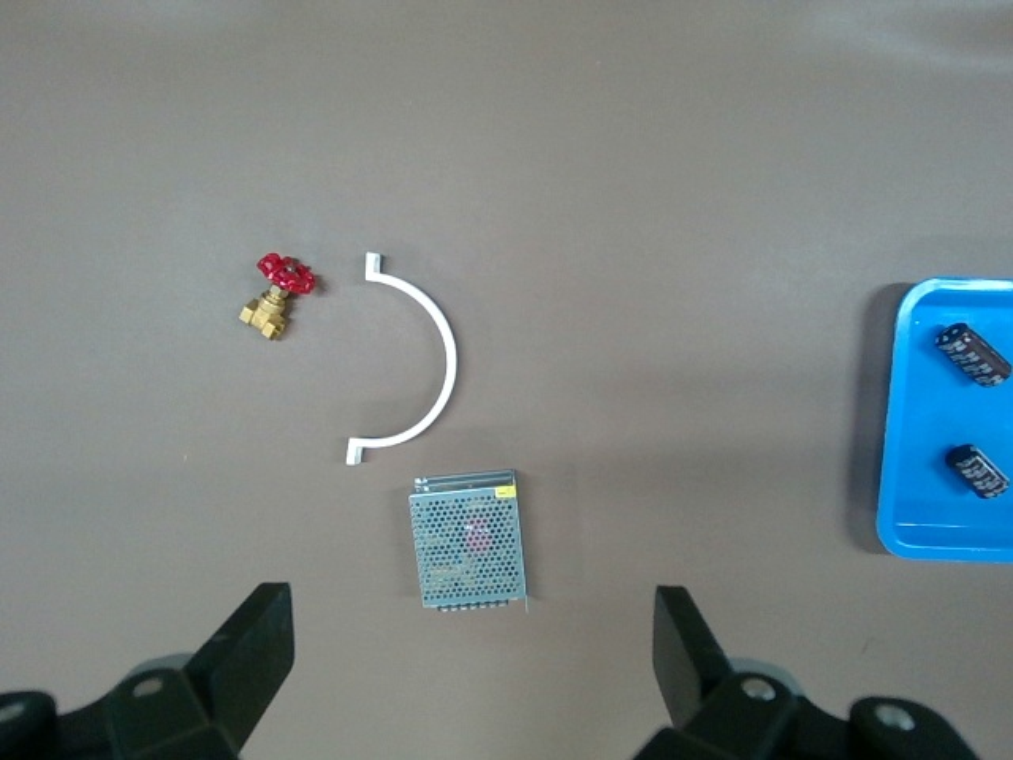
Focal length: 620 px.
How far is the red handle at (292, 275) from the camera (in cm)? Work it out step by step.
Physical size: about 4.9 cm
Edge pixels: (261, 260), (313, 286)
Size in pixels = sqrt((313 - 261)^2 + (286 - 260)^2) = 58 px
Depth = focal length * physical size / size in pixels = 620 * 4.9 / 58 = 52.4 cm
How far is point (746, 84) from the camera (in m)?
0.56
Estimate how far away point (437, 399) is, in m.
0.59
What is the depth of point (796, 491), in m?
0.60
